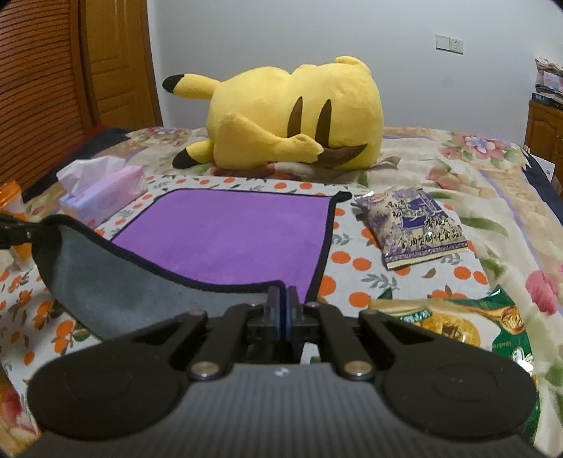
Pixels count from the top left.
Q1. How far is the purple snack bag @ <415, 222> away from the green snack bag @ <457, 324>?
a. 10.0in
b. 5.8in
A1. b

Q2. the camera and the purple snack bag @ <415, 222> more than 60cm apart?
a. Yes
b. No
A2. b

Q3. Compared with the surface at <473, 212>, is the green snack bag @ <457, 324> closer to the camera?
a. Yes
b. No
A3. a

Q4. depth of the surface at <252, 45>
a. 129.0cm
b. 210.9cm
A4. a

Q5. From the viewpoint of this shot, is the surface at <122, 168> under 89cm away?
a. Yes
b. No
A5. a

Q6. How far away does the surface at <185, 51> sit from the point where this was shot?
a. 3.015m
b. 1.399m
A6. b

